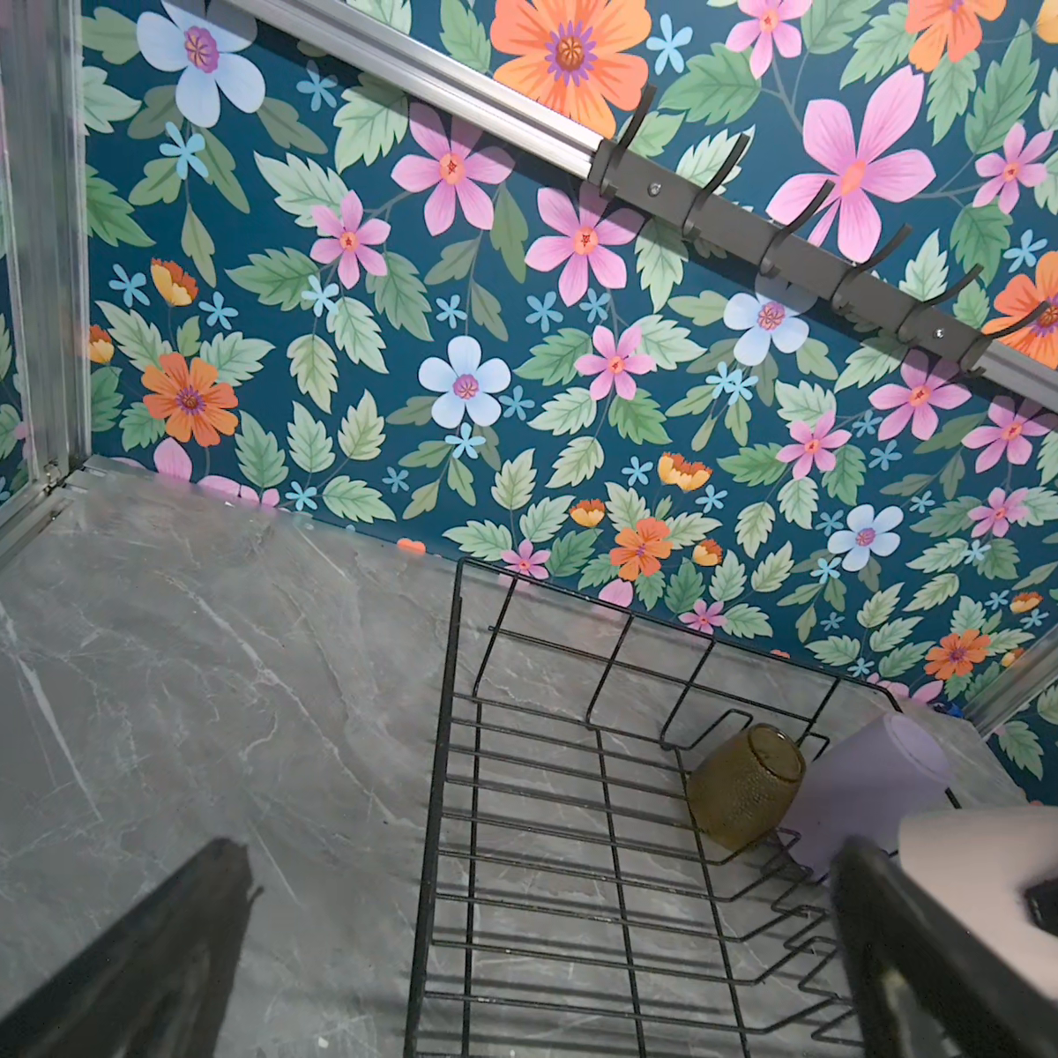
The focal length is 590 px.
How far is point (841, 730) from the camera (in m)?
0.709
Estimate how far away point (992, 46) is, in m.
0.453
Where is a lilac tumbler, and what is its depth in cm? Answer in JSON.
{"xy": [879, 777], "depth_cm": 44.9}
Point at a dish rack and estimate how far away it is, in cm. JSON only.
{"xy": [603, 935], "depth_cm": 41.6}
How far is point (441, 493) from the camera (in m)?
0.647
